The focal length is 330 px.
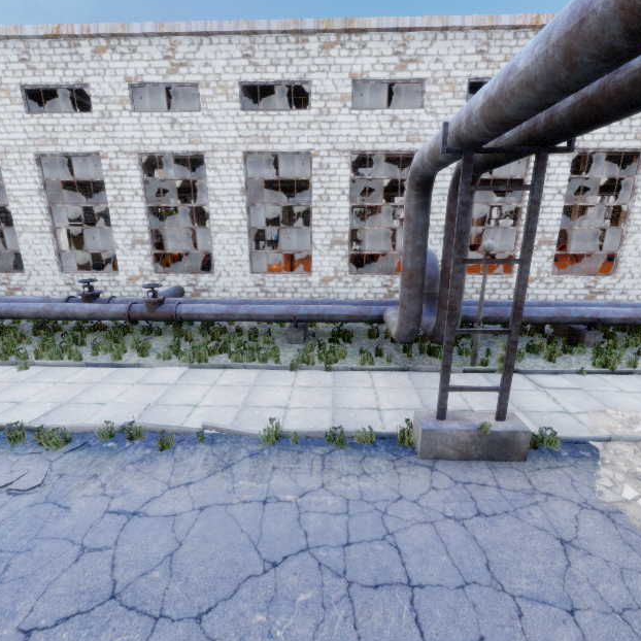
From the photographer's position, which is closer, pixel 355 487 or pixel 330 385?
pixel 355 487

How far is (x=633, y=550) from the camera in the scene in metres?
3.94

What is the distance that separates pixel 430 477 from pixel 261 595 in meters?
2.90

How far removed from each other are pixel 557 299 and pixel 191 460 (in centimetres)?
1622

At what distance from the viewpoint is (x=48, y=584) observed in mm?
3624

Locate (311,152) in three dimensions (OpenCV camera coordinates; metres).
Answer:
(-0.35, -7.00, 13.71)

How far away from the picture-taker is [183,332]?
12.1m

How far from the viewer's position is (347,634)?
3150 millimetres

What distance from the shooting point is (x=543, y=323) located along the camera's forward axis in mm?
10708

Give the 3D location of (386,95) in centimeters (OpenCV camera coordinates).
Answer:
(377, -1272, 1859)

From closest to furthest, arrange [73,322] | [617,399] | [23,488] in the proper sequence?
[23,488] → [617,399] → [73,322]

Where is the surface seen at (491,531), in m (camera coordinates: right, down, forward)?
(2.19, 2.71, 4.21)

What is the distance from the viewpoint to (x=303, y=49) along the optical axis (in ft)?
41.9

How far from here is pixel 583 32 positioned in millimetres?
2144

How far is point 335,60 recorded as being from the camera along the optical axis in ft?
42.1

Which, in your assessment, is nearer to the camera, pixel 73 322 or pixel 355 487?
pixel 355 487

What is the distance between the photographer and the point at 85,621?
3.28 metres

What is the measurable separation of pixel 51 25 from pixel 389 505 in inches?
776

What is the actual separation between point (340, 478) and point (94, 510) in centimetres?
348

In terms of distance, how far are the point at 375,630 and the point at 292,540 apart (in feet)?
4.30

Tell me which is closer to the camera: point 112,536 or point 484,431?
point 112,536

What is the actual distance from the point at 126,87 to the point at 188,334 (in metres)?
10.6

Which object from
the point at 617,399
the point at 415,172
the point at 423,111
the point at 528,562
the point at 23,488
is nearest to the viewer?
the point at 528,562
